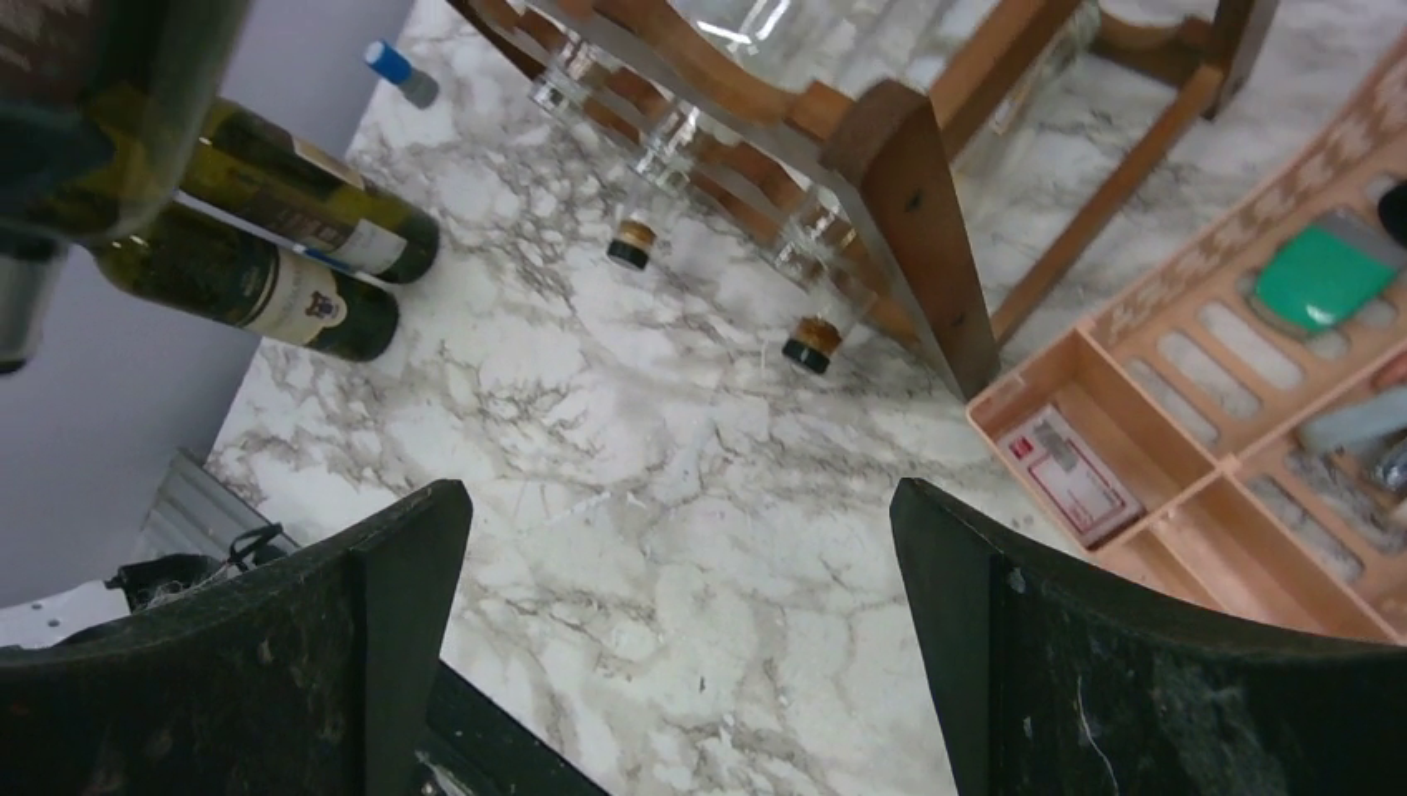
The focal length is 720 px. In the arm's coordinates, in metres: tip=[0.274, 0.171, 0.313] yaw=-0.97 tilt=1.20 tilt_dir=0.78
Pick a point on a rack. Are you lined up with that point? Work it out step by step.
Rack: pixel (866, 145)
Where the gripper would land, going straight down: (922, 571)
Offset right in the image ≈ 0.039 m (as if seen from straight overhead; perspective puts the point's pixel left of the landing spot)
Offset up in the image ≈ 0.090 m
Image right, in the arm's axes = (cos(yaw), sin(yaw)) = (cos(-0.97), sin(-0.97)) = (0.565, -0.825)
Image up, in the arm's axes = (-sin(yaw), cos(yaw)) = (0.825, 0.565)
Move = offset right * image right + offset up * image up = 0.039 * (0.565, -0.825) + 0.090 * (0.825, 0.565) = (0.096, 0.019) m
New position = tip + move = (0.274, 0.171) + (0.096, 0.019) = (0.370, 0.190) m
Distance to move = sqrt(0.096^2 + 0.019^2) = 0.098 m
Lined up (within 0.02 m)? 0.098 >= 0.02, so no
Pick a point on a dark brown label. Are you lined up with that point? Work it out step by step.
Dark brown label: pixel (37, 48)
Where the gripper would land, going straight down: (922, 571)
Offset right in the image ≈ -0.150 m
Offset up in the image ≈ 0.115 m
Image right, in the arm's axes = (cos(yaw), sin(yaw)) = (cos(-0.97), sin(-0.97)) = (0.565, -0.825)
Image up, in the arm's axes = (-sin(yaw), cos(yaw)) = (0.825, 0.565)
Move = offset right * image right + offset up * image up = -0.150 * (0.565, -0.825) + 0.115 * (0.825, 0.565) = (0.010, 0.189) m
New position = tip + move = (0.274, 0.171) + (0.010, 0.189) = (0.284, 0.360) m
Distance to move = sqrt(0.010^2 + 0.189^2) = 0.189 m
Lined up (within 0.02 m)? 0.189 >= 0.02, so no
